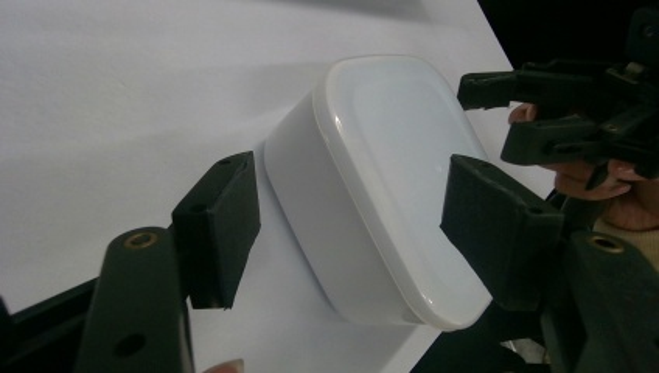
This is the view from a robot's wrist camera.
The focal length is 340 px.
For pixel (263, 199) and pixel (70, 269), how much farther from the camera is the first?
5.8 cm.
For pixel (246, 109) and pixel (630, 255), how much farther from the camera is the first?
11.9 cm.
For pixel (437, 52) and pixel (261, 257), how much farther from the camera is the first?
22.3 cm.
